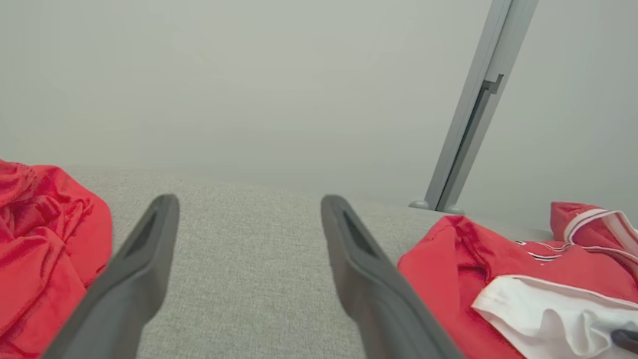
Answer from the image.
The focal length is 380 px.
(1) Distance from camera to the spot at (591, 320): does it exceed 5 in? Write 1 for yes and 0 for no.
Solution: 1
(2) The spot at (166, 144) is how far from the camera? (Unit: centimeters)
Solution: Roughly 73.7 cm from the viewpoint.
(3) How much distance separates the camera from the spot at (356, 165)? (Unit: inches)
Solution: Somewhere near 30.2 in.
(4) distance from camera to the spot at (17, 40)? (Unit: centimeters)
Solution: Looks like 63.6 cm.
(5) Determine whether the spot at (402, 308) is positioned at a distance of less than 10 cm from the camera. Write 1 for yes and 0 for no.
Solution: 1
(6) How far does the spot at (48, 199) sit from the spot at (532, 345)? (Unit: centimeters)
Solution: My estimate is 37.5 cm.
